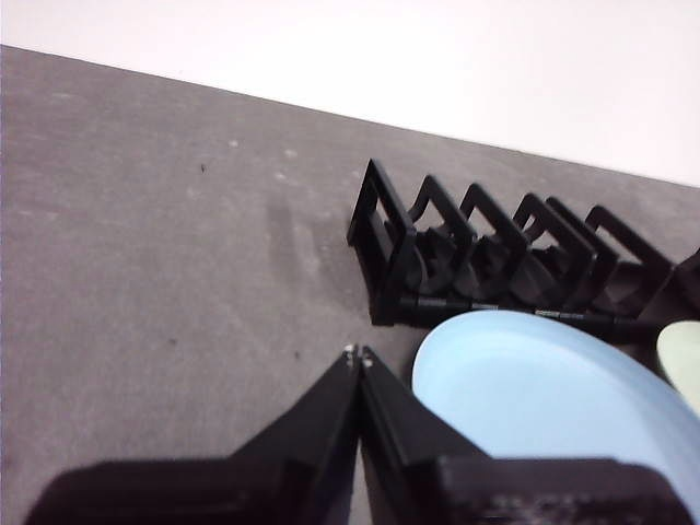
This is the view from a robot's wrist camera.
The remaining forward travel before the fingers are even with the blue plate at 546,406 is sixteen centimetres.
For the fingers to line up with the blue plate at 546,406, the hand should shift thirteen centimetres to the right.
